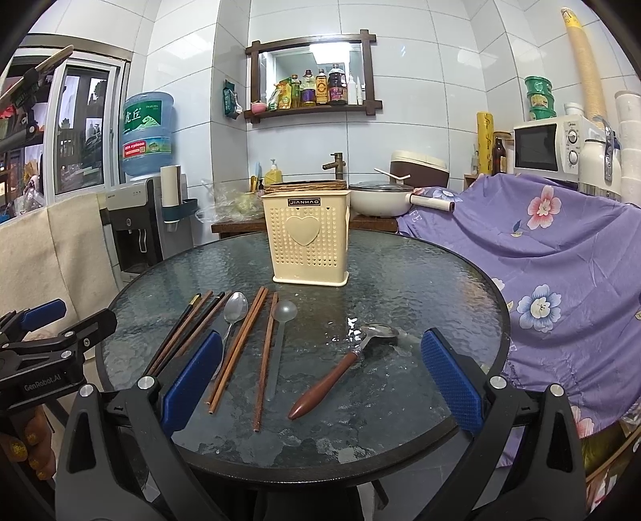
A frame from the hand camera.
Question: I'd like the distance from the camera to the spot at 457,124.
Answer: about 44.0 inches

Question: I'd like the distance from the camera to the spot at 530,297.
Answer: about 18.7 inches

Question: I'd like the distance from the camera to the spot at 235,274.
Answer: about 19.2 inches

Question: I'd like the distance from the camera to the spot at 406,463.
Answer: about 5.2 inches

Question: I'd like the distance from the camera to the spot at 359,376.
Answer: about 8.9 inches

